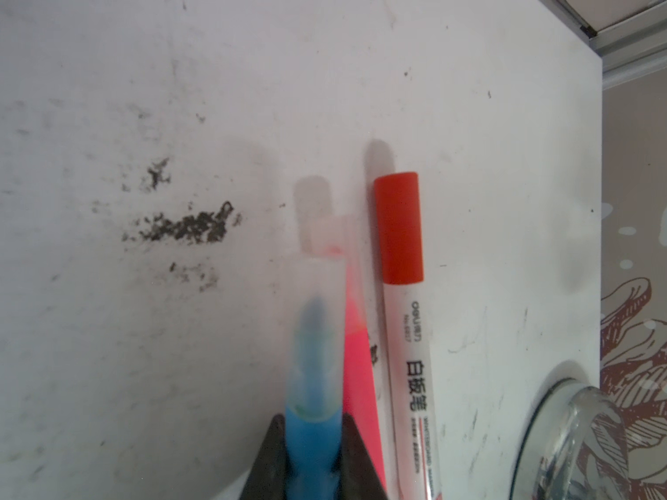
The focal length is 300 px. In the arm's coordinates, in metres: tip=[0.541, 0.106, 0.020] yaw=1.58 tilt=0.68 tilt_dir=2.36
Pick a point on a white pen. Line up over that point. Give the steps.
White pen: pixel (411, 364)
Where the gripper would land: (296, 416)
Gap right in the picture ≈ 0.041 m
Gap up in the picture ≈ 0.014 m
Picture right, in the arm's axes = (cos(yaw), sin(yaw)) = (cos(1.58), sin(1.58)) = (-0.009, 1.000)
Picture up, in the arm's axes = (-sin(yaw), cos(yaw)) = (-1.000, -0.009)
Move = gap right × picture right + gap up × picture up = 0.041 × (-0.009, 1.000) + 0.014 × (-1.000, -0.009) = (-0.014, 0.041) m
Goal = tip + move = (0.541, 0.106) + (-0.014, 0.041) = (0.527, 0.147) m
Length of the move = √((-0.014)² + 0.041²) = 0.043 m
Lined up before the move (within 0.02 m)? 0.043 ≥ 0.02, so no
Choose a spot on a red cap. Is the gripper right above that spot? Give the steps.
Red cap: pixel (399, 228)
Where the gripper would land: (296, 416)
Gap right in the picture ≈ 0.035 m
Gap up in the picture ≈ 0.062 m
Picture right, in the arm's axes = (cos(yaw), sin(yaw)) = (cos(1.58), sin(1.58)) = (-0.009, 1.000)
Picture up, in the arm's axes = (-sin(yaw), cos(yaw)) = (-1.000, -0.009)
Move = gap right × picture right + gap up × picture up = 0.035 × (-0.009, 1.000) + 0.062 × (-1.000, -0.009) = (-0.062, 0.034) m
Goal = tip + move = (0.541, 0.106) + (-0.062, 0.034) = (0.479, 0.140) m
Length of the move = √((-0.062)² + 0.034²) = 0.071 m
Lined up (within 0.02 m)? 0.071 ≥ 0.02, so no
